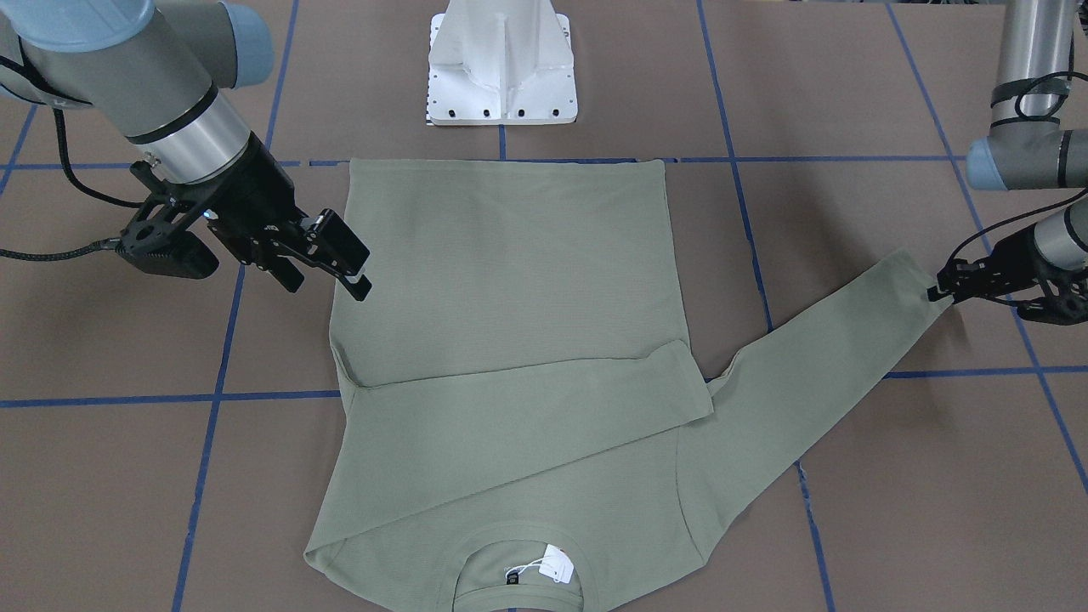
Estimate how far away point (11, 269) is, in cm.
87.8
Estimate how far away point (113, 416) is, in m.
0.792
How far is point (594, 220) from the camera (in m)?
0.959
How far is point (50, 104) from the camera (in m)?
0.417
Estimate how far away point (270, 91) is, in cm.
103.7
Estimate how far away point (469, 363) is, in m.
0.845
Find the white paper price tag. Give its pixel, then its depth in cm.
(556, 564), 73.8 cm
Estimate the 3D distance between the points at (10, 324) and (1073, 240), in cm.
141.4
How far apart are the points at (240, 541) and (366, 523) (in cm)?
15.5
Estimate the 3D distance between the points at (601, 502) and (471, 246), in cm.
43.1
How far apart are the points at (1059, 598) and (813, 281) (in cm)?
50.8
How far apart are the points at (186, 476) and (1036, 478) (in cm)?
114.9
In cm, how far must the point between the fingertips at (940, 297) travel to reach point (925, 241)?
10.6
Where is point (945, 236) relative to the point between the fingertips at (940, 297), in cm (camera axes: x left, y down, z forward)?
-4.5, -10.2, 5.5
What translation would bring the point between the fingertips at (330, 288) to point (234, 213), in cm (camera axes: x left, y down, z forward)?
2.9, -5.5, -12.9
